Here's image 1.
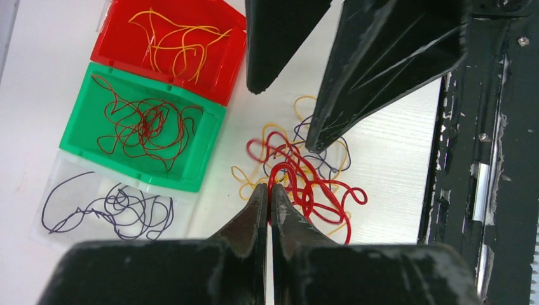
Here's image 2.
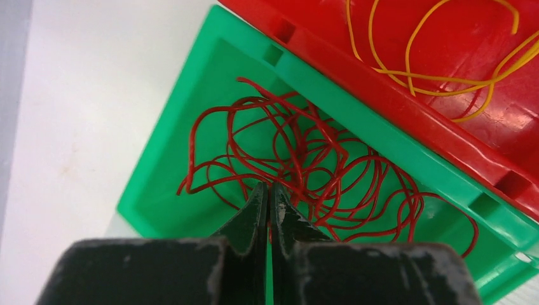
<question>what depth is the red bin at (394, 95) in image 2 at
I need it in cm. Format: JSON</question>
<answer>{"result_cm": 9.1}</answer>
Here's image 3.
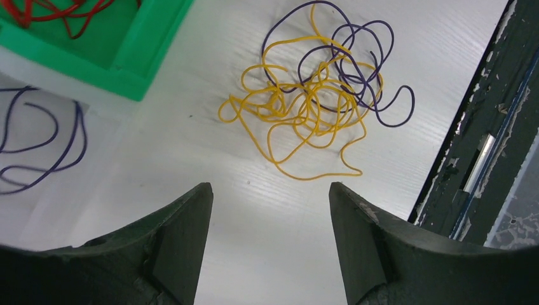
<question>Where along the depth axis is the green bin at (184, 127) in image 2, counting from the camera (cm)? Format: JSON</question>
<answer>{"result_cm": 13.3}</answer>
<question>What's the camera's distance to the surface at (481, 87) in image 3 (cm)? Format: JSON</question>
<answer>{"result_cm": 29.2}</answer>
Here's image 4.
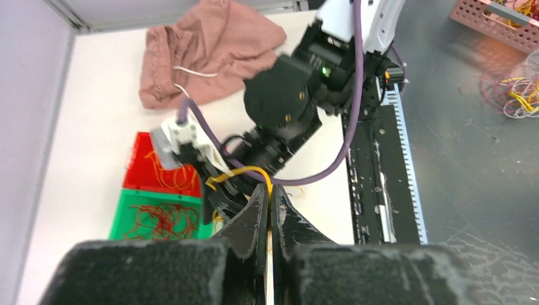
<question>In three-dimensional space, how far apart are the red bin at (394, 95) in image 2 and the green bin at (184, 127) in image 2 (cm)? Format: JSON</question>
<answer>{"result_cm": 9.4}</answer>
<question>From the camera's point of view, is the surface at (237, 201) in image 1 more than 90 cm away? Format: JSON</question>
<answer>{"result": false}</answer>
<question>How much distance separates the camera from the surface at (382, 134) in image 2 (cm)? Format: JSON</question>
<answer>{"result_cm": 9.5}</answer>
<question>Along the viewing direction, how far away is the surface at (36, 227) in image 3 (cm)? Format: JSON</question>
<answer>{"result_cm": 16.7}</answer>
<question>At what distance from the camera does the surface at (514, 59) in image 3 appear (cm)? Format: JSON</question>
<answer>{"result_cm": 29.6}</answer>
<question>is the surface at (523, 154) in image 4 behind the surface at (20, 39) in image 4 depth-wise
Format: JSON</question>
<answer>{"result": false}</answer>
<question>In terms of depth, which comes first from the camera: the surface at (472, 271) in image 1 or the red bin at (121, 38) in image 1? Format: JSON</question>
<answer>{"result": "surface at (472, 271) in image 1"}</answer>
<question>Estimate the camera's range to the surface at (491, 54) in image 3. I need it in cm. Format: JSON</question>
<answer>{"result_cm": 28.6}</answer>
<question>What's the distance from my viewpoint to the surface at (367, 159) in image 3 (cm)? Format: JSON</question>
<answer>{"result_cm": 27.2}</answer>
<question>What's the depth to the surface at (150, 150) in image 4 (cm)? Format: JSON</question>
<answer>{"result_cm": 58.7}</answer>
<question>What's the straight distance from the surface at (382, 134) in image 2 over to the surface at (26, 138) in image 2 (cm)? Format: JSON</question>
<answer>{"result_cm": 37.9}</answer>
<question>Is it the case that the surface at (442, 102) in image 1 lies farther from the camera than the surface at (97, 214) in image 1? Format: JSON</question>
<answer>{"result": false}</answer>
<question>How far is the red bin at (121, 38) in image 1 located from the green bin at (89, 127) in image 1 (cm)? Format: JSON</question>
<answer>{"result_cm": 12.9}</answer>
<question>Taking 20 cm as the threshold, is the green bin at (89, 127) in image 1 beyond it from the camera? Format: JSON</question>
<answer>{"result": true}</answer>
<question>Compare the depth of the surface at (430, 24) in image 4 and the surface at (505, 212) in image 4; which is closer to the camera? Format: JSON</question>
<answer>{"result": "surface at (505, 212) in image 4"}</answer>
